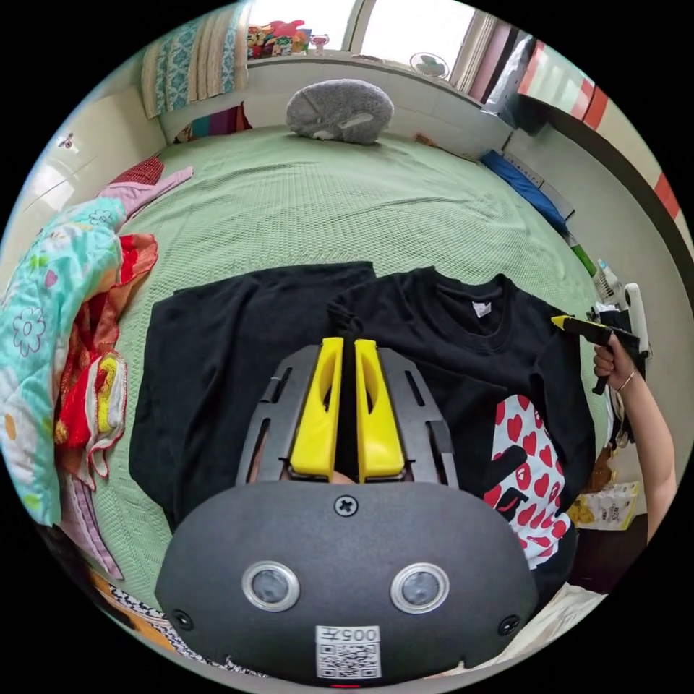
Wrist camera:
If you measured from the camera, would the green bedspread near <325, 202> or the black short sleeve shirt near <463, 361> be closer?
the black short sleeve shirt
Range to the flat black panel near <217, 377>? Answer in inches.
6.7 in
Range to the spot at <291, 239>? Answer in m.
0.287 m
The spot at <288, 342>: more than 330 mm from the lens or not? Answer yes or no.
no
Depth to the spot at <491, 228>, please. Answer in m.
0.426 m
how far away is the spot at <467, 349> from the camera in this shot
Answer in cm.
25.0 cm
